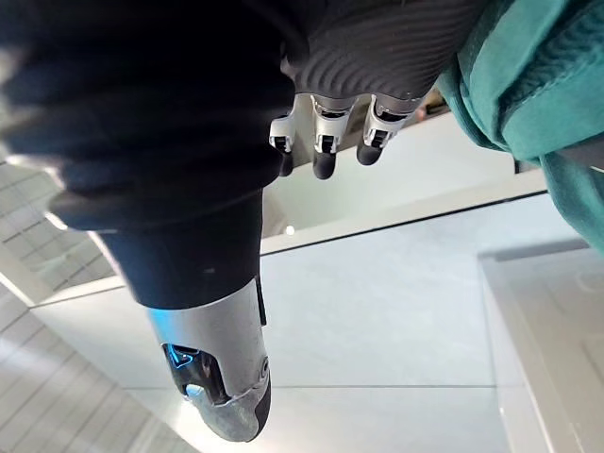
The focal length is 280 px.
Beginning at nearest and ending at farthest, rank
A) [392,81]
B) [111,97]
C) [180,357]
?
[111,97], [180,357], [392,81]

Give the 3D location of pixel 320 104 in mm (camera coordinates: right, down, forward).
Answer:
(12, -61, 132)

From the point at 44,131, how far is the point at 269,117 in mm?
38

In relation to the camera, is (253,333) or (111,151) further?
(253,333)

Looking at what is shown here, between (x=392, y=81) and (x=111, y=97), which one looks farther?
(x=392, y=81)

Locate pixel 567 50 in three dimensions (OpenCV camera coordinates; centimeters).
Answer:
(8.0, -5.5, 8.2)

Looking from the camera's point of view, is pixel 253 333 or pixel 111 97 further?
pixel 253 333

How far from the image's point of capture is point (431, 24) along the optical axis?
7.4cm

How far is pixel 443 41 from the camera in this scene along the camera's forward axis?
0.267 ft

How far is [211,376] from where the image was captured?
0.218 ft

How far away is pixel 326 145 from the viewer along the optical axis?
0.173 m

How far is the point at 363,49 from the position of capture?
0.080 m

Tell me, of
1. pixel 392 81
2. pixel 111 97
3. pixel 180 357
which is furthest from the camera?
pixel 392 81

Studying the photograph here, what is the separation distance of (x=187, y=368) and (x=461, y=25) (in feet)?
0.372

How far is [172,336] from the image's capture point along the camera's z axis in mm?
63

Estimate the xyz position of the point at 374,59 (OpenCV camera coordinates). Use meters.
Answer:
(0.024, -0.053, 0.086)

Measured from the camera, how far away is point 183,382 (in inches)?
2.70

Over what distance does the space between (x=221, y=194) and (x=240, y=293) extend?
0.078ft

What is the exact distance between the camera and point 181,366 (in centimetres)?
6.6

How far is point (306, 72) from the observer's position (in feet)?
0.288

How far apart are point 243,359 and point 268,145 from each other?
1.98 inches

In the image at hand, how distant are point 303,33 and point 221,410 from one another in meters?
0.092
